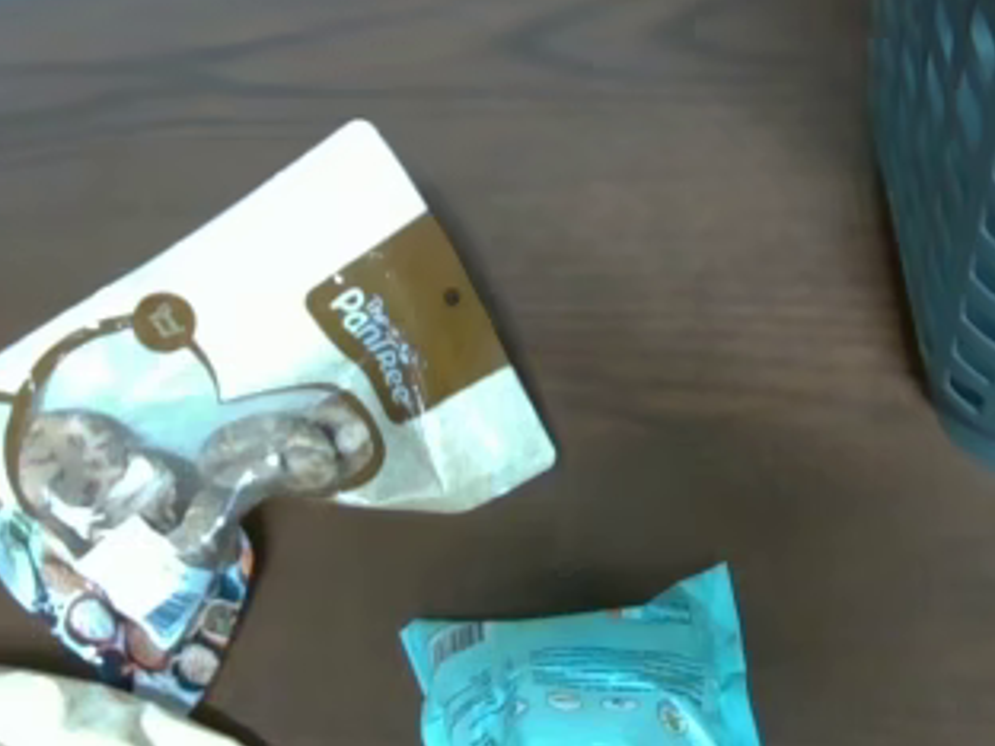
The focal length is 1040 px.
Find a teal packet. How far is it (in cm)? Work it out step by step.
Pixel: (594, 693)
Opposite edges: (427, 736), (743, 678)
Span in pixels = √((743 − 427)² + (736 − 678)²) = 321 px
True span ≈ 11.1 cm
Depth = focal length × true span ÷ span in pixels = 1040 × 11.1 ÷ 321 = 36.0 cm
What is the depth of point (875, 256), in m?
0.462
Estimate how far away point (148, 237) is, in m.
0.536
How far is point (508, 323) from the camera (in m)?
0.475
